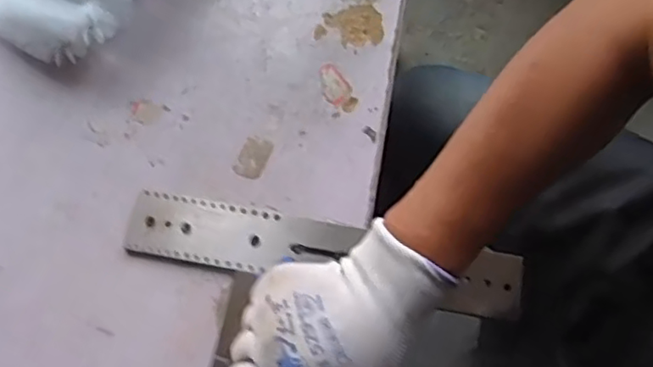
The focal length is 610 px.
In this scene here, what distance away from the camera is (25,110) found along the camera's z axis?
1.701 feet

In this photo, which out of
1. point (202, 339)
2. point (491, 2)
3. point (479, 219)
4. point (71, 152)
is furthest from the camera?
point (491, 2)

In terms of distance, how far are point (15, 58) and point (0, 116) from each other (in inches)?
2.12

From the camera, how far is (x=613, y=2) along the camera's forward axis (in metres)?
0.358

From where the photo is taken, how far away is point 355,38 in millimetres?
542

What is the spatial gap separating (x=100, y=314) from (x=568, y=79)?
0.366 meters

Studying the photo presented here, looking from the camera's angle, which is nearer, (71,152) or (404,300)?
(404,300)

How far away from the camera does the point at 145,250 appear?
1.553ft

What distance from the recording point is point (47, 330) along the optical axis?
46.1 centimetres

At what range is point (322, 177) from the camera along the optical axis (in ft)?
1.620

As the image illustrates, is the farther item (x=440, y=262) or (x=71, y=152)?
(x=71, y=152)

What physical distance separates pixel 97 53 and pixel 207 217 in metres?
0.189

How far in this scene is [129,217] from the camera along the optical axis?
19.04 inches

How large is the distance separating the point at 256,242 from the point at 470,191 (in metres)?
0.174

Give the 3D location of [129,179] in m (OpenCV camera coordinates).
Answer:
(-0.160, -0.004, 0.496)

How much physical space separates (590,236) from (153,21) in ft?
1.420

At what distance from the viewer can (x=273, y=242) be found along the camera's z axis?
1.539 feet

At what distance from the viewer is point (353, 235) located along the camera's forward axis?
0.469m

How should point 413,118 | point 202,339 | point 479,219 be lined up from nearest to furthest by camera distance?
point 479,219, point 202,339, point 413,118

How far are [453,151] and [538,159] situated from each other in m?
0.052

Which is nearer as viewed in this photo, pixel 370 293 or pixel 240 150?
pixel 370 293

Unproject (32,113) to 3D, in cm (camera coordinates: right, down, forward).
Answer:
(-25.0, -6.0, 51.7)

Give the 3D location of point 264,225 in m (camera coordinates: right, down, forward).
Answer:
(-0.048, 0.032, 0.475)
